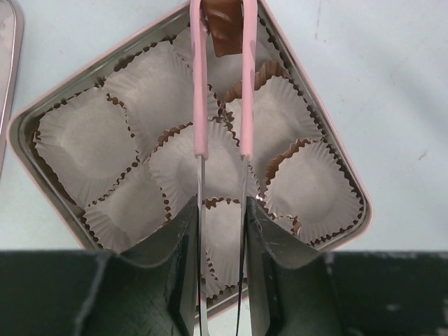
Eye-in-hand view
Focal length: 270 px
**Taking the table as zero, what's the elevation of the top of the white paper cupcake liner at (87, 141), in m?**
0.033 metres

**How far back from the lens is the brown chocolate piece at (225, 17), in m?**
0.145 metres

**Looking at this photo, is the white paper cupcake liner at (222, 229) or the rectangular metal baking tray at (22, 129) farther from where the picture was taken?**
the white paper cupcake liner

